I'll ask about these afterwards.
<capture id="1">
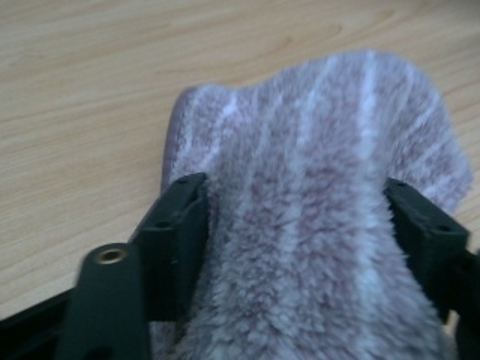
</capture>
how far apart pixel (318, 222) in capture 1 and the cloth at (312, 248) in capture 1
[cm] 0.6 cm.
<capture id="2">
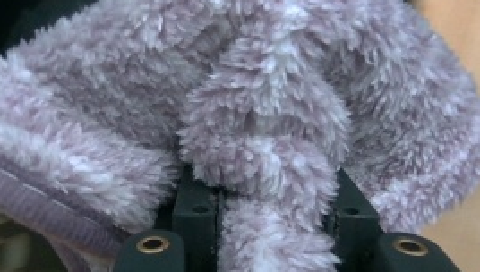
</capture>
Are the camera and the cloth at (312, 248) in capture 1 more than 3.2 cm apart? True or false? True.
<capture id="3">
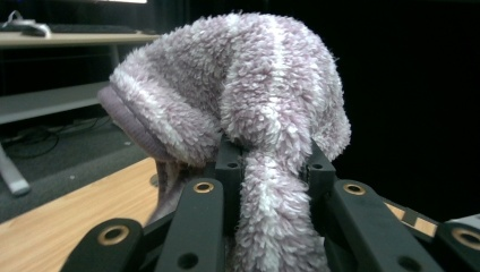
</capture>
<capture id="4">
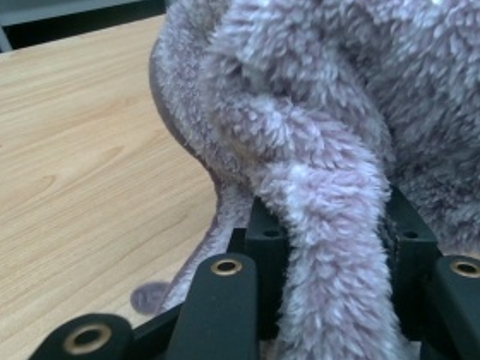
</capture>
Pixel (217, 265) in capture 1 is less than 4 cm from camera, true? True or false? False.
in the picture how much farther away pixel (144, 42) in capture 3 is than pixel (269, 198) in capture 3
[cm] 138.2 cm.
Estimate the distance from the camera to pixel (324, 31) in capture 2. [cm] 8.5 cm.
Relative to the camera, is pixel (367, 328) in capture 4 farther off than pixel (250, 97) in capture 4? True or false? False.
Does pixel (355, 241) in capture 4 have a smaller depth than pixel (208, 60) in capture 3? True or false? True.
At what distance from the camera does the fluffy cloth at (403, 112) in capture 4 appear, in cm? 8.3 cm.
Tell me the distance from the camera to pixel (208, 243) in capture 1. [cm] 9.1 cm.
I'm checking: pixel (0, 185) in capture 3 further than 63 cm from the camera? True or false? True.
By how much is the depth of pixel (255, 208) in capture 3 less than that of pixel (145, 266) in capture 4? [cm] 14.2 cm.
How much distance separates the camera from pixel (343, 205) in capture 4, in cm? 7.8 cm.
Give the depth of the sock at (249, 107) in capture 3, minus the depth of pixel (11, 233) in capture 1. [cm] -6.3 cm.
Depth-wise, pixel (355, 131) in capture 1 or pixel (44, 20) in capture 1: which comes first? Pixel (355, 131) in capture 1.
